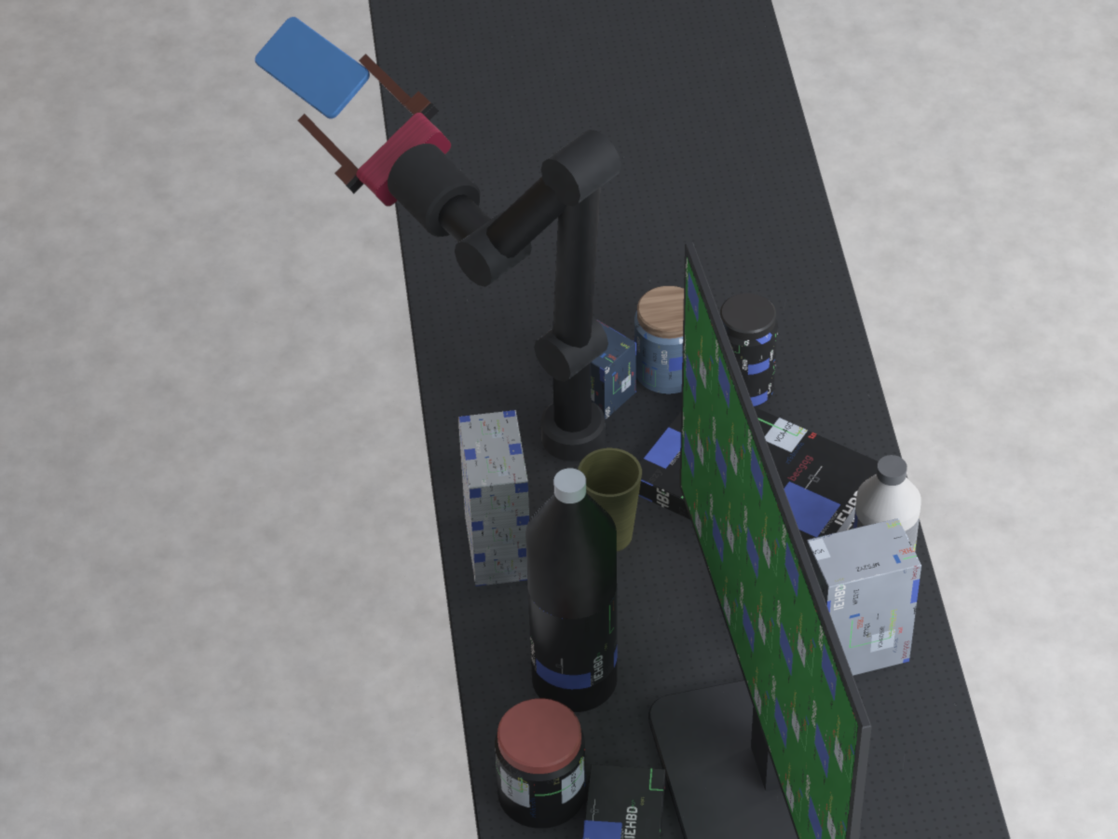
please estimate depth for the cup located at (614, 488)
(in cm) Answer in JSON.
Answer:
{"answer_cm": 290}
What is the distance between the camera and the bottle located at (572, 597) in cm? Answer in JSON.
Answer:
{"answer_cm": 262}
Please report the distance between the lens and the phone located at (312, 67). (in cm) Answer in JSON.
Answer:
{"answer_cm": 297}
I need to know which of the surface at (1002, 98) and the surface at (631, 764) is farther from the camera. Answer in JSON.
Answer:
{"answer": "surface at (1002, 98)"}
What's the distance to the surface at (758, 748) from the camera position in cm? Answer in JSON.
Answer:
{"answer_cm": 268}
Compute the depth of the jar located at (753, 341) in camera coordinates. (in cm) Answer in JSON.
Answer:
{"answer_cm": 296}
